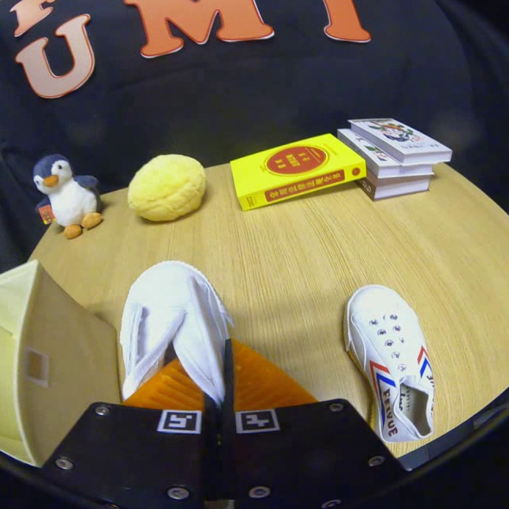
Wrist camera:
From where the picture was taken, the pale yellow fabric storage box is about one hundred thirty-four millimetres away.
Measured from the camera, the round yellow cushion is four hundred sixty-four millimetres away.
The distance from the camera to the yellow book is four hundred seventy-six millimetres.
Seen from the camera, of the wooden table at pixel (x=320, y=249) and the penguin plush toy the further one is the penguin plush toy.
